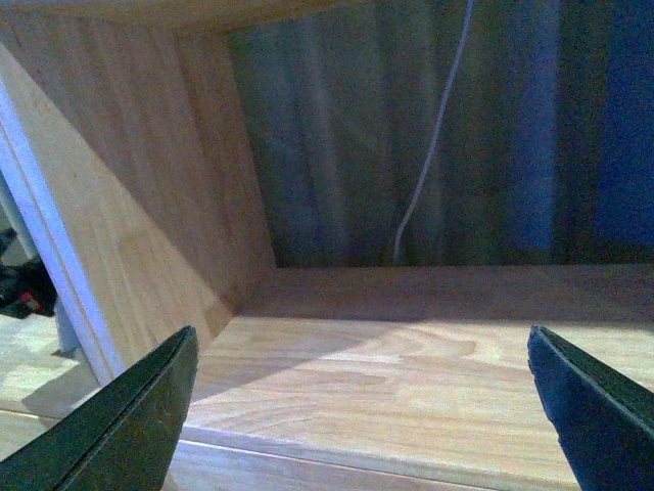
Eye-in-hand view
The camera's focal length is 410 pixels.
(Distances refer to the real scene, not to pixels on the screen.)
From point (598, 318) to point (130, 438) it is 18 in.
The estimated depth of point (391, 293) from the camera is 20 in.
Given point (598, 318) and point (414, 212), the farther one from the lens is point (414, 212).
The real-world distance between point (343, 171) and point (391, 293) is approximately 9 in.
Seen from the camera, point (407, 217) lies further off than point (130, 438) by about 22 in.
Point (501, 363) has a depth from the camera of 14 in.
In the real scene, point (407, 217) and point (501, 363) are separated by 13 in, point to point.
